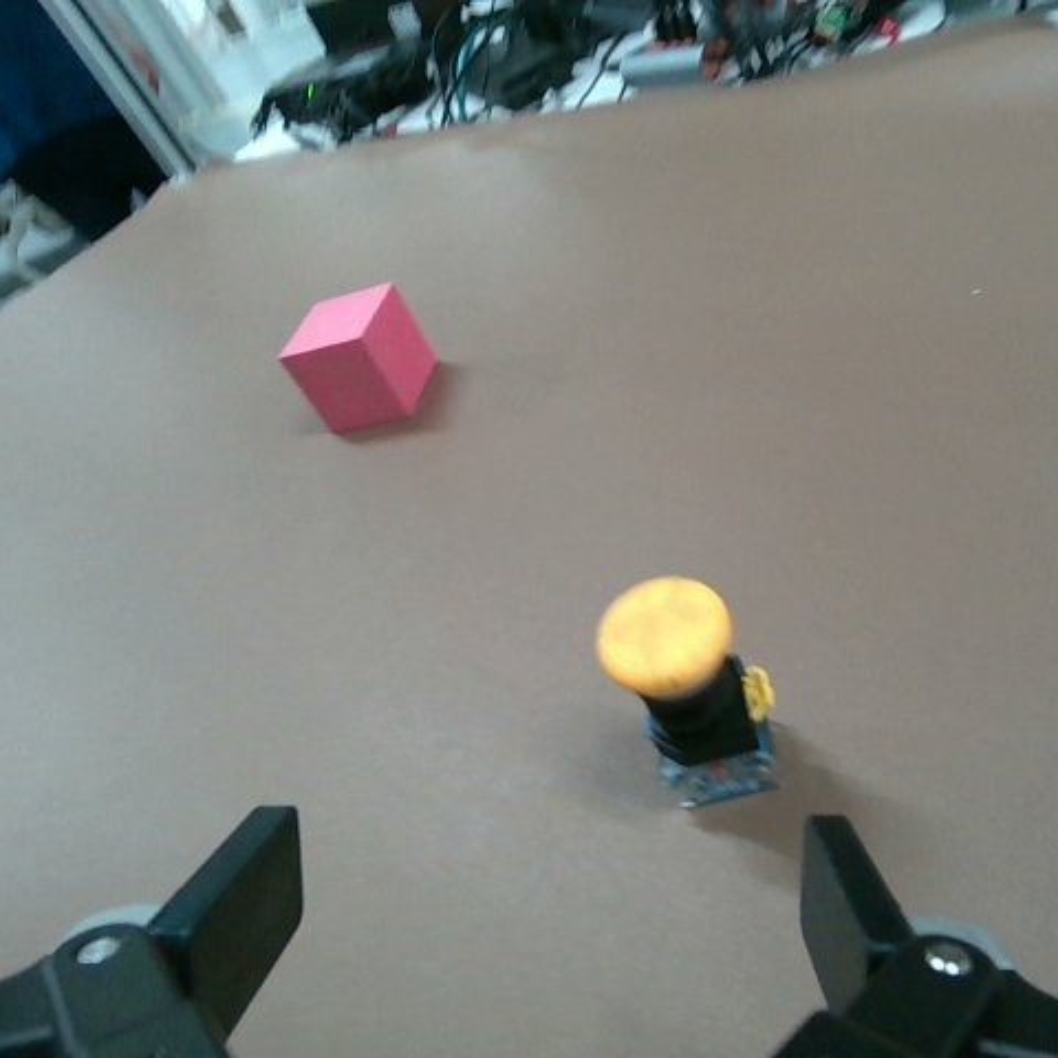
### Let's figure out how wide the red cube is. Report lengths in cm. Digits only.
7.9

